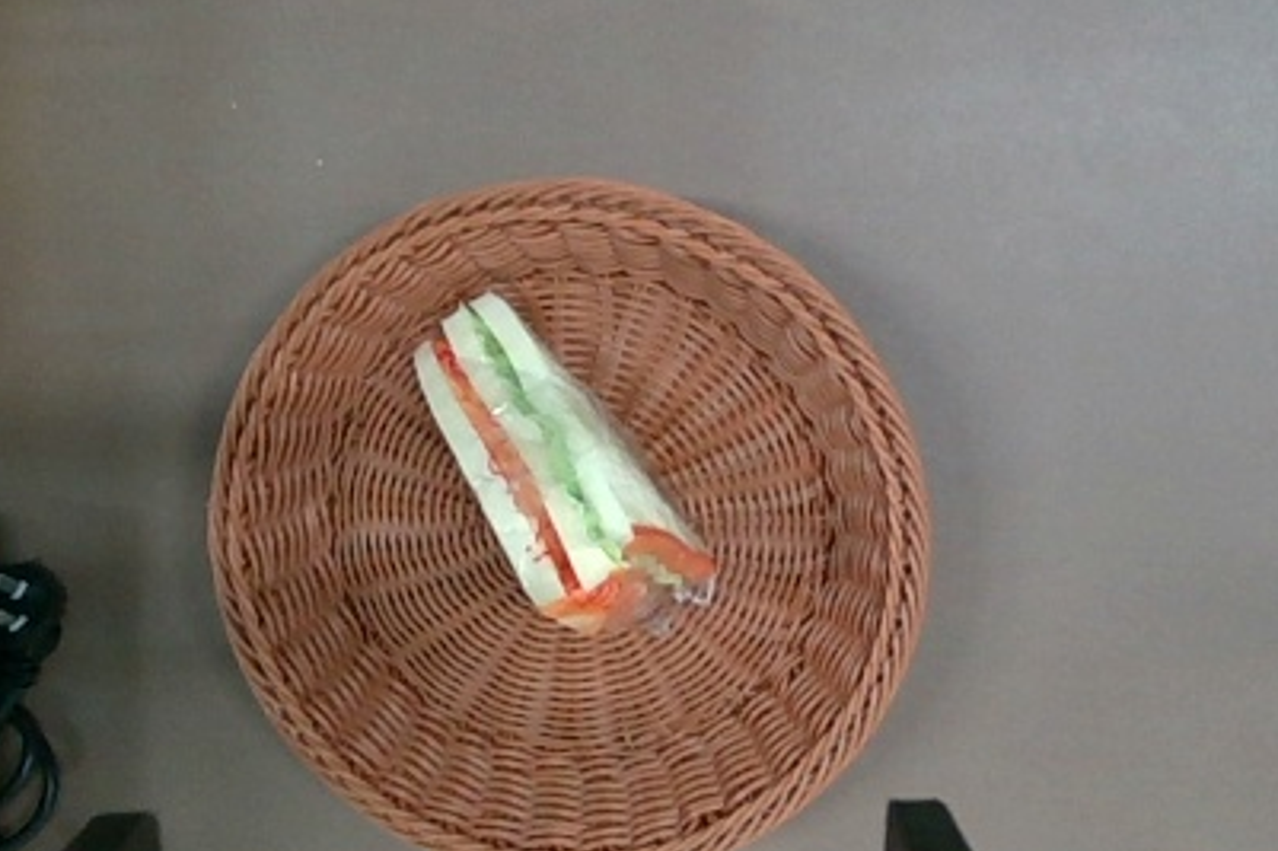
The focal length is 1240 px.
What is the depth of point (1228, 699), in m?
0.56
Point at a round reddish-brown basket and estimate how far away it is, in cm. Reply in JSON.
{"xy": [336, 677], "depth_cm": 53.9}
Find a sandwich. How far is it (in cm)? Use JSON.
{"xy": [562, 473], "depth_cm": 44.5}
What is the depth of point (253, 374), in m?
0.49
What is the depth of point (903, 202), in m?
0.53
